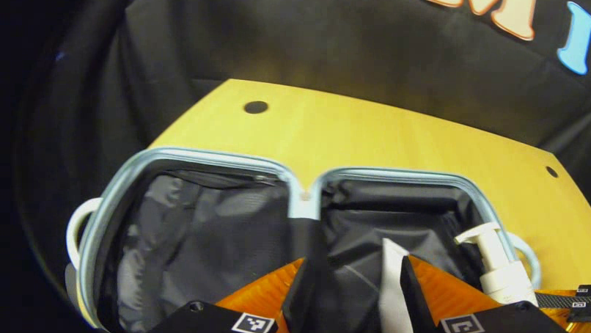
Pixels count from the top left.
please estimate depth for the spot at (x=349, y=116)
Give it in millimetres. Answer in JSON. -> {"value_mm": 481}
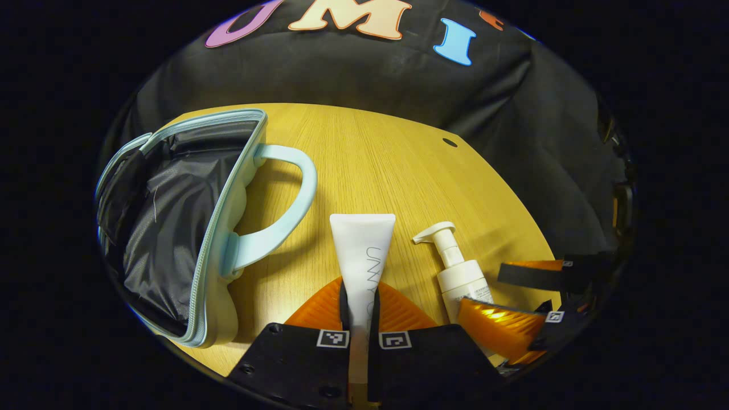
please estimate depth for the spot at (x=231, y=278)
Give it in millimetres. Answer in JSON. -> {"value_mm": 87}
